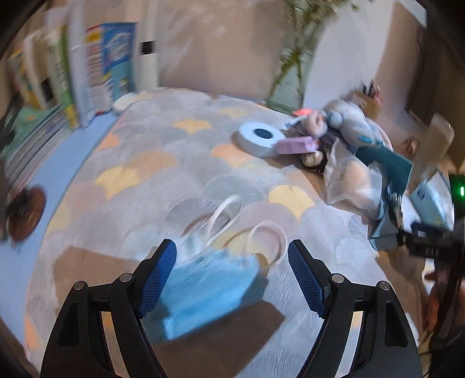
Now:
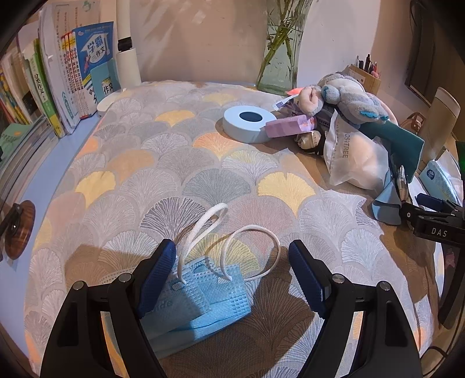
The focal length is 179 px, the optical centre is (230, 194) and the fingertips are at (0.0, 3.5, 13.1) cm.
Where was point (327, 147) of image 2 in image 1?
[327, 170]
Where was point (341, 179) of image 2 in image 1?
[337, 198]
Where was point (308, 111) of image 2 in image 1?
[314, 134]
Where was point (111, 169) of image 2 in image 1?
[133, 165]
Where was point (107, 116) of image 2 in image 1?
[127, 116]
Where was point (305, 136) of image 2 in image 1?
[309, 155]
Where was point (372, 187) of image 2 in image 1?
[365, 206]
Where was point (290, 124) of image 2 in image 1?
[298, 144]
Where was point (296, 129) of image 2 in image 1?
[303, 149]
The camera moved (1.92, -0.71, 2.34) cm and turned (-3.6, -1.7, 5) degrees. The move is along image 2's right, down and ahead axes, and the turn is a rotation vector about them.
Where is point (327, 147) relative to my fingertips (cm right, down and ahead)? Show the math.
Match in image 1: (327, 170)
Lens distortion: too large to triangulate
Estimated depth ≈ 15.4 cm
Right of the camera ≈ 9.6 cm
Down from the camera ≈ -4.6 cm
Offset = (right, down, depth) - fingertips = (9.6, -4.6, 15.4) - (0.0, 3.5, 13.1) = (9.6, -8.1, 2.3) cm
Between the fingers? no
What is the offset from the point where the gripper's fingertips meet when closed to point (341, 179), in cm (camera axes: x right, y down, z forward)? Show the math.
Match in image 1: (337, 198)
Lens distortion: too large to triangulate
Estimated depth ≈ 14.9 cm
Right of the camera ≈ 10.7 cm
Down from the camera ≈ -1.4 cm
Offset = (right, down, depth) - fingertips = (10.7, -1.4, 14.9) - (0.0, 3.5, 13.1) = (10.7, -4.9, 1.8) cm
Between the fingers? no
